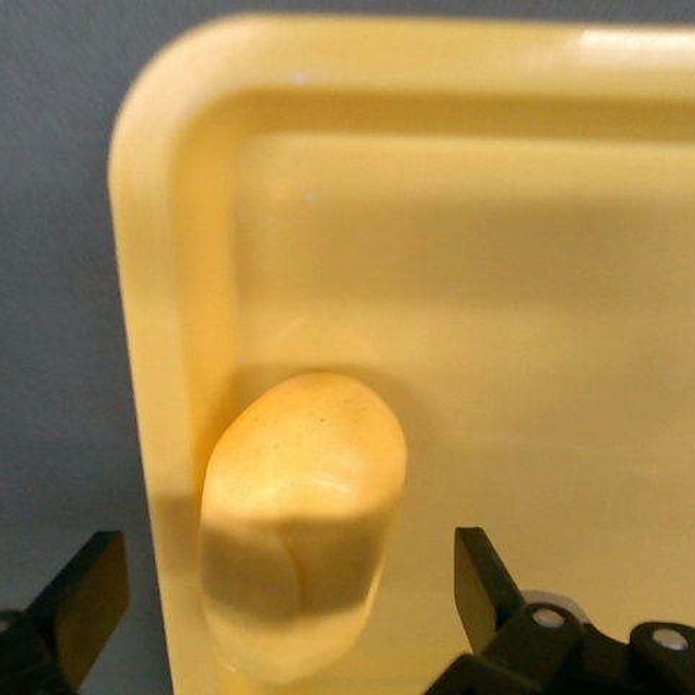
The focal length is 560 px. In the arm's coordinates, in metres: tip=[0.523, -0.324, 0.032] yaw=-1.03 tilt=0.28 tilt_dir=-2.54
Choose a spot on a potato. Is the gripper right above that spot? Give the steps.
Potato: pixel (301, 537)
Where the gripper would land: (292, 565)
Error right in the picture ≈ 0.004 m
Error up in the picture ≈ 0.018 m
Picture right, in the arm's axes = (cos(yaw), sin(yaw)) = (cos(-1.03), sin(-1.03)) = (0.515, -0.857)
Picture up, in the arm's axes = (-sin(yaw), cos(yaw)) = (0.857, 0.515)
Move = error right × picture right + error up × picture up = 0.004 × (0.515, -0.857) + 0.018 × (0.857, 0.515) = (0.017, 0.006) m
New position = tip + move = (0.523, -0.324) + (0.017, 0.006) = (0.540, -0.318) m
Distance to move = √(0.017² + 0.006²) = 0.018 m
Lined up (within 0.02 m)? 0.018 < 0.02, so yes
